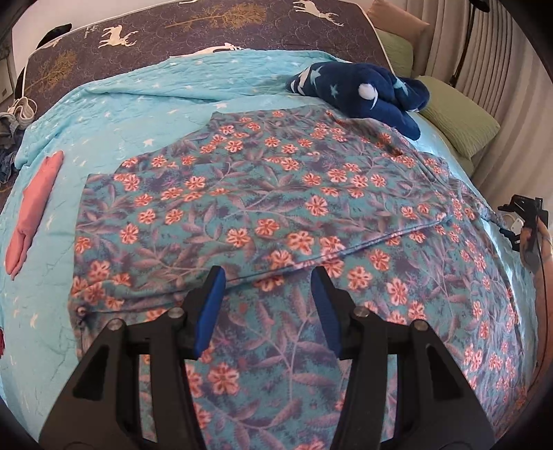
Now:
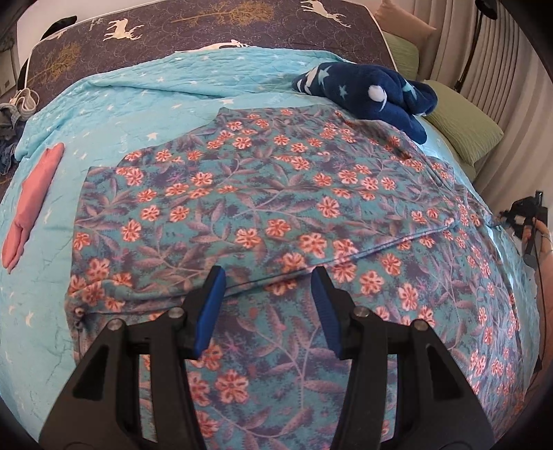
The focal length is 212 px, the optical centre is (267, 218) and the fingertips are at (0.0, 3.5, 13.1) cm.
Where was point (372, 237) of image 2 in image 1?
[359, 234]
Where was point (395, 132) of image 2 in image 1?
[386, 129]
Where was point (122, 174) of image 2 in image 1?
[119, 181]
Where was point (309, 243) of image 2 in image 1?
[296, 241]
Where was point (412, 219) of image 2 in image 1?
[402, 215]
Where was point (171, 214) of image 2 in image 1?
[167, 217]
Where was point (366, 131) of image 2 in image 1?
[357, 129]
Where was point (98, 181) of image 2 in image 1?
[97, 187]
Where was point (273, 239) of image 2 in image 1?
[262, 238]
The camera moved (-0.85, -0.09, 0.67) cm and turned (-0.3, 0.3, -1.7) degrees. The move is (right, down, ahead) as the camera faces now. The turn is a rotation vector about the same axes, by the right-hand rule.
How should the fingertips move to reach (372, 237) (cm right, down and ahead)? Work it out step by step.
Match in image 1: (359, 234)
Lens distortion: too large to triangulate
Estimated depth: about 14.4 cm
Right of the camera: about 7.8 cm
Down from the camera: about 1.4 cm
From the fingertips = (right, down, depth) - fingertips = (7.8, 1.4, 14.4) - (0.0, 3.5, 13.1) = (7.8, -2.1, 1.3) cm
Would closing now pinch that exact spot? no
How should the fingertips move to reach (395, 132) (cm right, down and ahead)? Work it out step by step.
Match in image 1: (386, 129)
Lens distortion: too large to triangulate
Estimated depth: about 23.5 cm
Right of the camera: about 17.7 cm
Down from the camera: about -11.9 cm
From the fingertips = (right, down, depth) - fingertips = (17.7, -11.9, 23.5) - (0.0, 3.5, 13.1) = (17.7, -15.4, 10.4) cm
Would closing now pinch that exact spot? no
